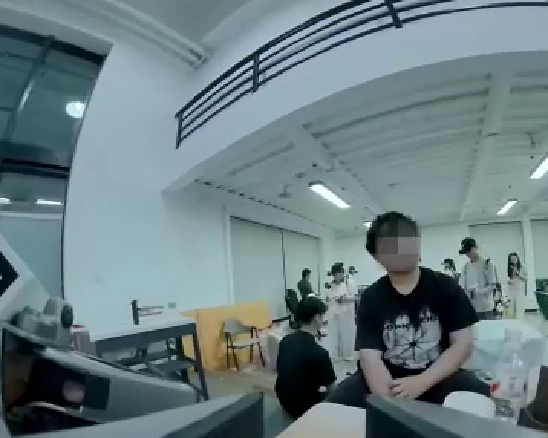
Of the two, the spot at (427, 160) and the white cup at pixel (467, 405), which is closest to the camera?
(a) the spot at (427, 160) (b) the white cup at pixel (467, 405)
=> (b) the white cup at pixel (467, 405)
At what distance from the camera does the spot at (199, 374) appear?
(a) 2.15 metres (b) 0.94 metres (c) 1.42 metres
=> (c) 1.42 metres
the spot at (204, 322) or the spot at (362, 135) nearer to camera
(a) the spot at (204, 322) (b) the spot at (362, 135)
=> (b) the spot at (362, 135)
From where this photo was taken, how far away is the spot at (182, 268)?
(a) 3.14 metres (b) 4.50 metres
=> (a) 3.14 metres
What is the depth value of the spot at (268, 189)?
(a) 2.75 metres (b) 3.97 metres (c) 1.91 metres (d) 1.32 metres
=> (b) 3.97 metres
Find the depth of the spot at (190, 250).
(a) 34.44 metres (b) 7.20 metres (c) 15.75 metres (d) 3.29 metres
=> (d) 3.29 metres
